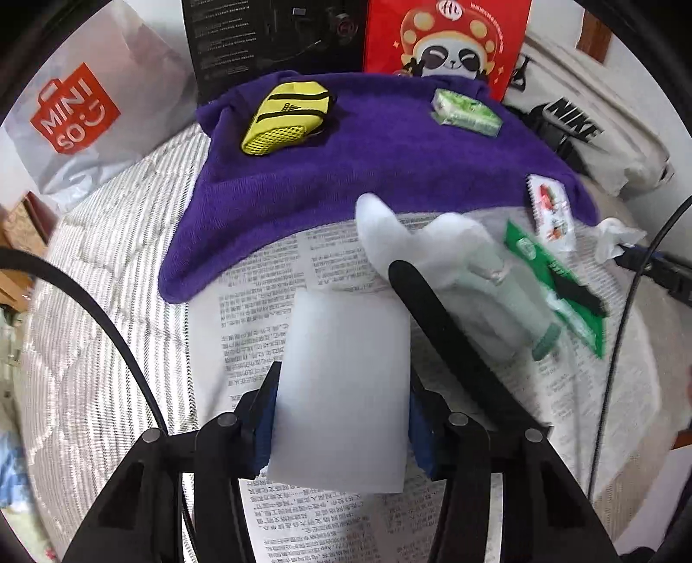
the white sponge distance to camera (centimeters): 9.6
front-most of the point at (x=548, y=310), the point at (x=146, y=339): point at (x=548, y=310)
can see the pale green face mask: No
